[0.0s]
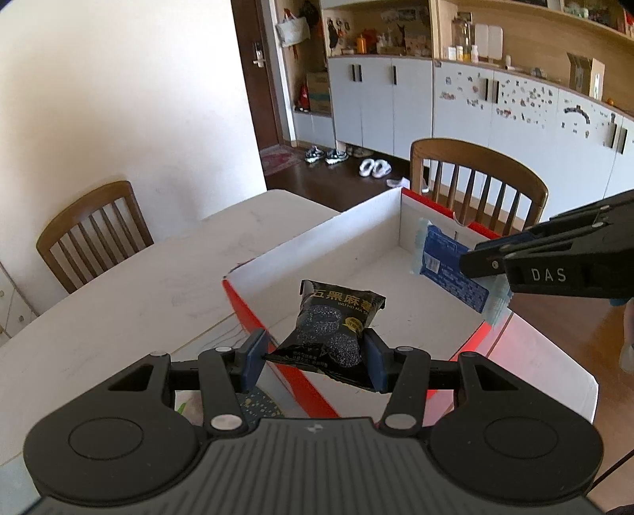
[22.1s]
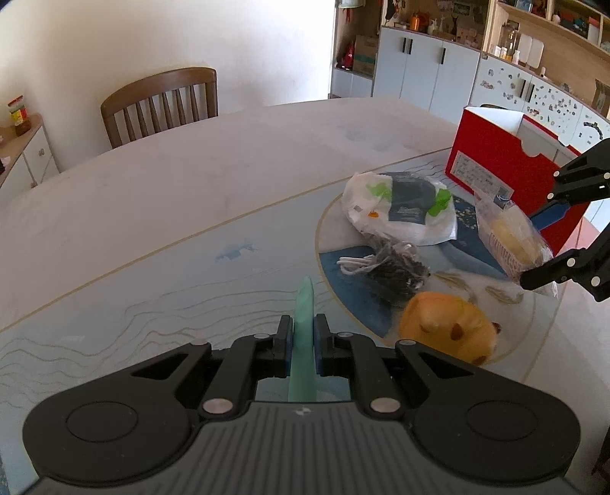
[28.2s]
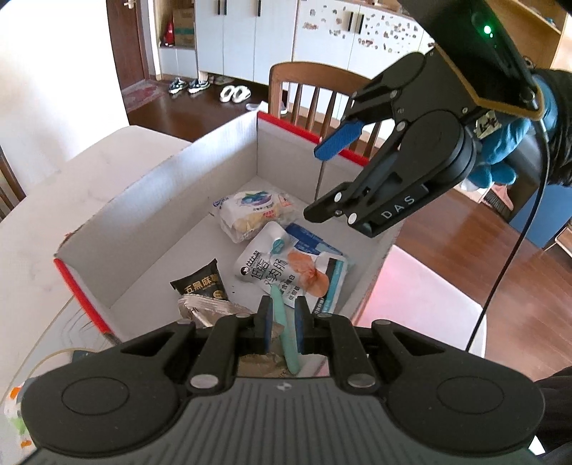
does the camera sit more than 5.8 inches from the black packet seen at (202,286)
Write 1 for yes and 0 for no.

1

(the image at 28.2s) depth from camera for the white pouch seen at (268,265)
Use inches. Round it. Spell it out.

eleven inches

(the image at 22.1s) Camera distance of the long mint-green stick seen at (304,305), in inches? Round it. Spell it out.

six inches

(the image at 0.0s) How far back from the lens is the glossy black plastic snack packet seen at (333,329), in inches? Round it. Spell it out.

five inches

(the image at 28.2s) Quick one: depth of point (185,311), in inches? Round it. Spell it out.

eight inches

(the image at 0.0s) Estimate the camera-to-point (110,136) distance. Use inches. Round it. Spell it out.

thirty-three inches

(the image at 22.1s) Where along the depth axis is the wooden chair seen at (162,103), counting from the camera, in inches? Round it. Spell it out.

thirty-four inches

